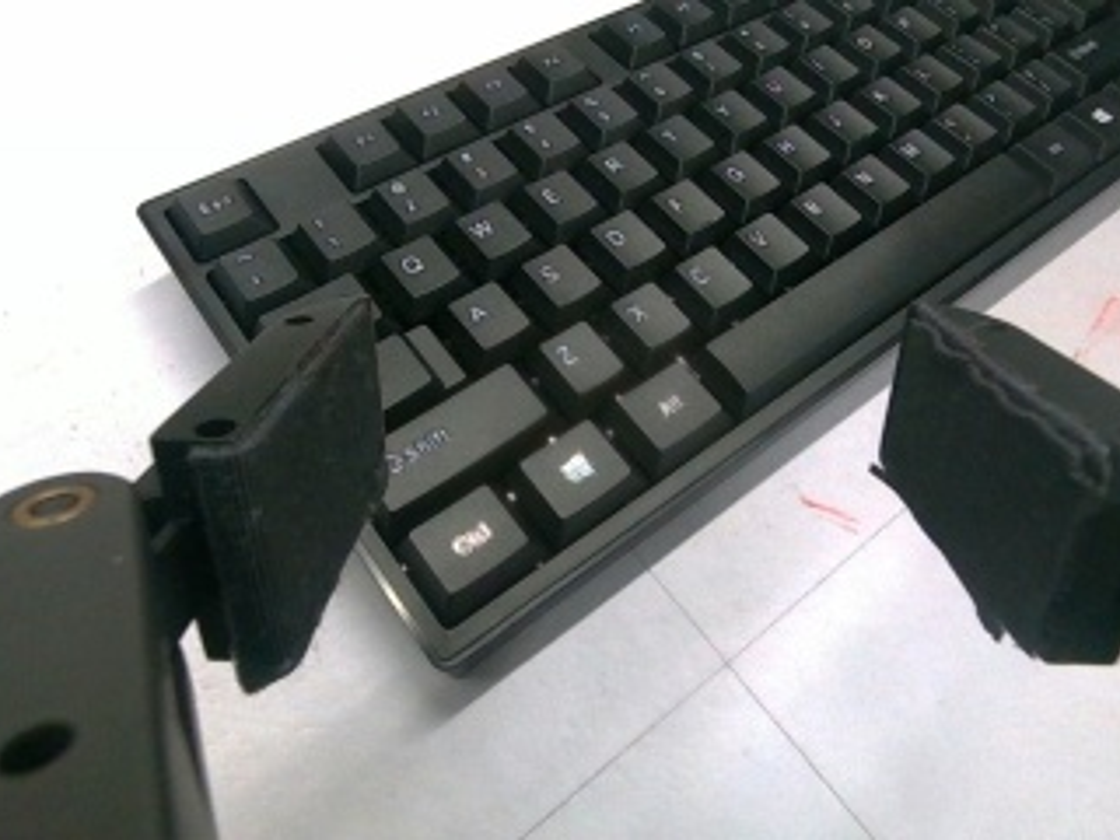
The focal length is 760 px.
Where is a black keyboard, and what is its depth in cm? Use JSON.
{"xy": [642, 222], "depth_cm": 18.2}
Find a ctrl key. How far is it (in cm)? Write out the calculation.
Location: (467, 551)
Opposite edges: (421, 588), (514, 519)
Apparent size = √((514 - 421)² + (588 - 519)²) = 116 px
Real size ≈ 2.0 cm
Distance from the camera = focal length · real size / apparent size = 760 · 2.0 / 116 = 13.1 cm
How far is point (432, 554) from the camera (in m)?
0.13
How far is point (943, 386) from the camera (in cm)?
9.3
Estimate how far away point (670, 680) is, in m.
0.14
